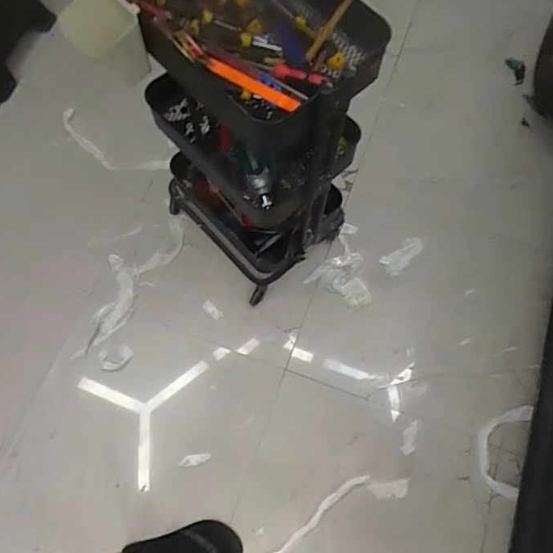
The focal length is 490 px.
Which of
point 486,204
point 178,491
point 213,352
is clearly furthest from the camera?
point 486,204

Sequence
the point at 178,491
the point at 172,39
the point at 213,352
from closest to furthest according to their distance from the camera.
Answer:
the point at 172,39, the point at 178,491, the point at 213,352

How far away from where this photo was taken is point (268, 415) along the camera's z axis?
4.425ft

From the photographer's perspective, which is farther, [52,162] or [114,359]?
[52,162]

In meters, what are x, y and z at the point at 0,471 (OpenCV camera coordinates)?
(-0.717, 0.507, 1.313)

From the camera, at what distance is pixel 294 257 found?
4.226 ft

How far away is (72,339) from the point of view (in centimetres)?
143.0

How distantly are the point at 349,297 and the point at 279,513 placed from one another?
60.8 centimetres

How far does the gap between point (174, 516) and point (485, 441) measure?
829mm

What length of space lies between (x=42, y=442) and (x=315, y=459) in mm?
726

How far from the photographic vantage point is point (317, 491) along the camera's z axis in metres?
1.245

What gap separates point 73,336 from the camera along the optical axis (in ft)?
4.707

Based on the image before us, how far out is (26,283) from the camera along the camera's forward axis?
1.527 m

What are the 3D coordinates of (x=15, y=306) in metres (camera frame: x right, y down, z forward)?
(-0.782, 0.090, 1.499)

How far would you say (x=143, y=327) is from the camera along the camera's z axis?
1.428 metres

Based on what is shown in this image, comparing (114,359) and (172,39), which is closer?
(172,39)

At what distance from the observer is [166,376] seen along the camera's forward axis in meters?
1.370

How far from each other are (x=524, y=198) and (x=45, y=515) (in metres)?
1.673

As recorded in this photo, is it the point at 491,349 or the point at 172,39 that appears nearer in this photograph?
the point at 172,39

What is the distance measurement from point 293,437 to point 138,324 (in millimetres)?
542

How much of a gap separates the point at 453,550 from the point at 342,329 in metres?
0.610

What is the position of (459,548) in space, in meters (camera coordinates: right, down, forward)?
(0.447, 0.661, 1.200)

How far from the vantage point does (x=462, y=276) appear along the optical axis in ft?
4.871
